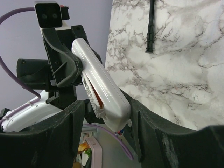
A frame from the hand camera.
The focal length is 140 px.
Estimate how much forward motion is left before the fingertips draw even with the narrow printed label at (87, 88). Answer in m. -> Approximately 0.026 metres.
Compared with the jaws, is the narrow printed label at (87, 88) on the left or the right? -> The answer is left.
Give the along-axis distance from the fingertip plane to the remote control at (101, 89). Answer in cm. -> Close to 0.8 centimetres.
